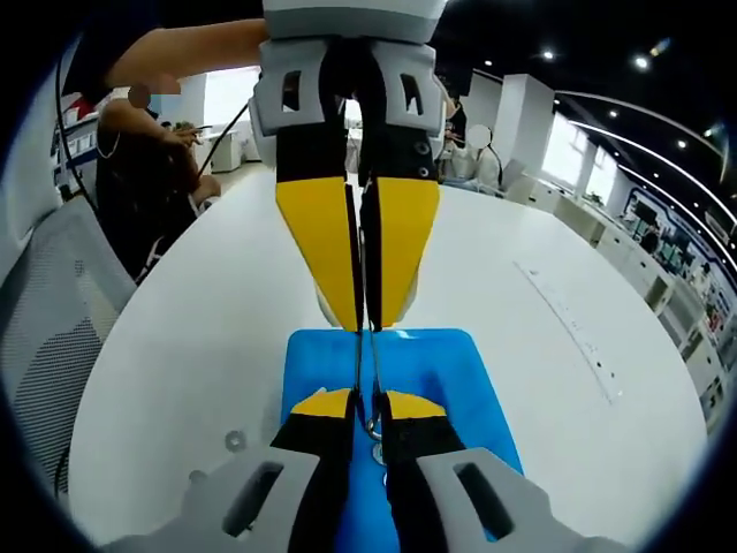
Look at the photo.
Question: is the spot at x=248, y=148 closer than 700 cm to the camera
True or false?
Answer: True

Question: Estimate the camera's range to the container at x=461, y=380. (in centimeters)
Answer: Looks like 15.2 cm.

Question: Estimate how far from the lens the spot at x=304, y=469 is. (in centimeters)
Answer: 4.7 cm or so.

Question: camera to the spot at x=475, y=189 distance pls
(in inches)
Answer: Somewhere near 76.0 in.

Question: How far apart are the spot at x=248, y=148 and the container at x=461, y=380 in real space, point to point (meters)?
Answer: ~4.840 m

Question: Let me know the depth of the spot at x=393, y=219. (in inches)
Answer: 2.7 in or so.

